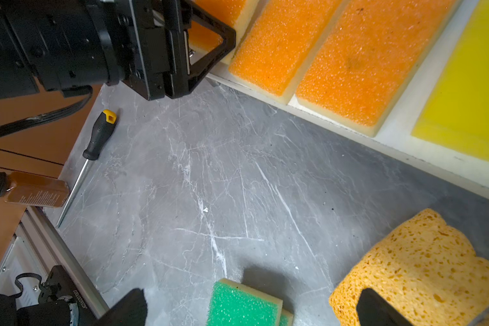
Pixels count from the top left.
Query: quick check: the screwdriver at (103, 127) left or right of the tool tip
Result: left
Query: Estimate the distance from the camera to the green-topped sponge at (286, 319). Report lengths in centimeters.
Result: 20.8 centimetres
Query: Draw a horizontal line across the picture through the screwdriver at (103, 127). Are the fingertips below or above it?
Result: below
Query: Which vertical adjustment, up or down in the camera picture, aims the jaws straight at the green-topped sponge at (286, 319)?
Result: down
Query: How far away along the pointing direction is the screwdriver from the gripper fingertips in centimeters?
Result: 34.9 centimetres
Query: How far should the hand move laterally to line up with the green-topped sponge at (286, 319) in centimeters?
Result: right by 3.2 centimetres
